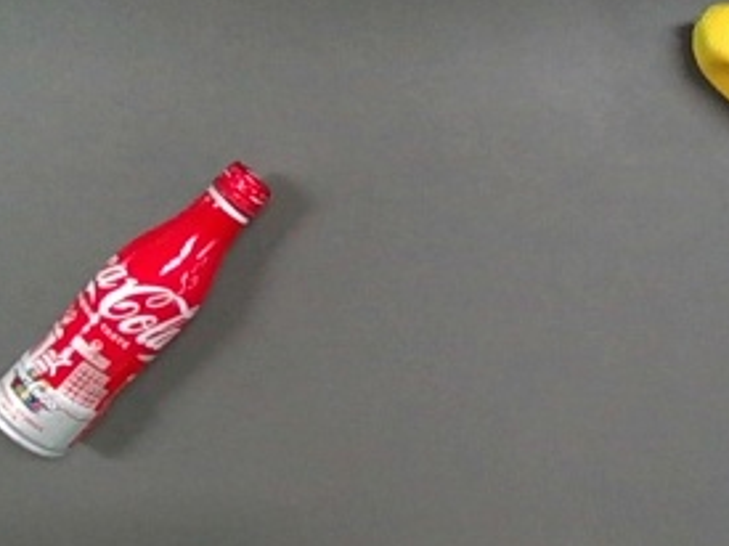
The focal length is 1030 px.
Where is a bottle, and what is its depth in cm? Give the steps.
Location: (149, 290)
Opposite edges: (11, 438), (256, 177)
Size in pixels = √((256 − 11)² + (438 − 177)²) = 358 px
Real size ≈ 18.7 cm
Distance = focal length × real size ÷ size in pixels = 1030 × 18.7 ÷ 358 = 53.8 cm
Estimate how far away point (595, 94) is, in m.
0.568
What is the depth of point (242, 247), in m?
0.574
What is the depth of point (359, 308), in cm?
57.8
